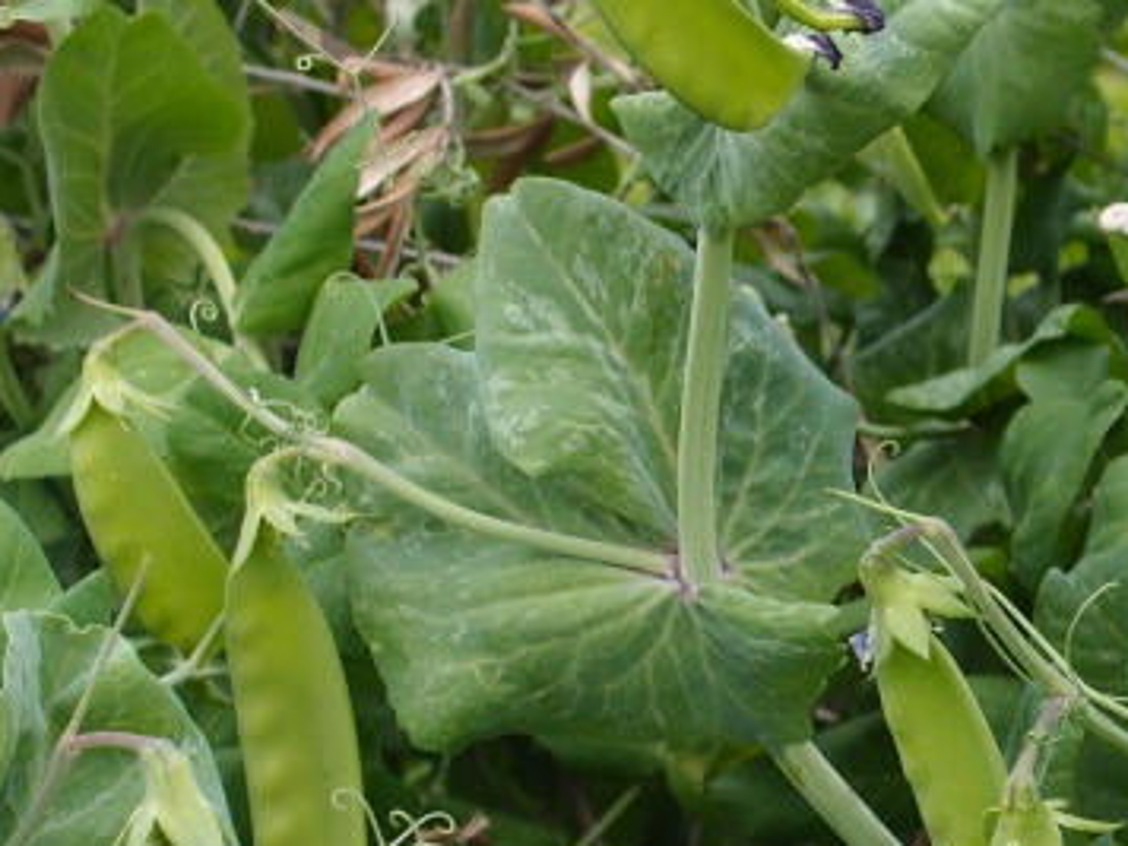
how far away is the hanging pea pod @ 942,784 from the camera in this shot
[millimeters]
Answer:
Depth: 561 mm.
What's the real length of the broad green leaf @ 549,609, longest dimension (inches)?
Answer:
Probably 3.3 in.
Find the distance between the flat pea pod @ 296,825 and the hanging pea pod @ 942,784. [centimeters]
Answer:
Straight line: 10.1 cm.
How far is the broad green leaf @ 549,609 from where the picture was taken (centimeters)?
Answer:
Approximately 60.4 cm.
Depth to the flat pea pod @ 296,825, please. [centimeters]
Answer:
It's about 59.7 cm away.
